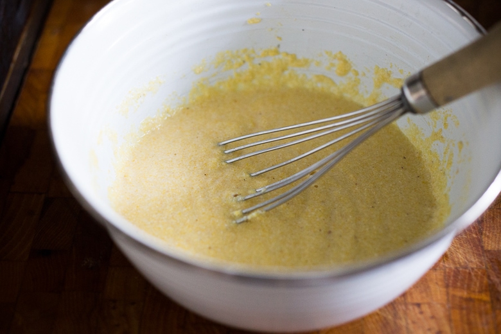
how long is the metal ferrule on whisk actually, not in the image
a) 3.5 cm
b) 2.0 cm
b)
How far away does the metal ferrule on whisk sit from the point where this was shot?
a) 20.0 cm
b) 39.5 cm
b)
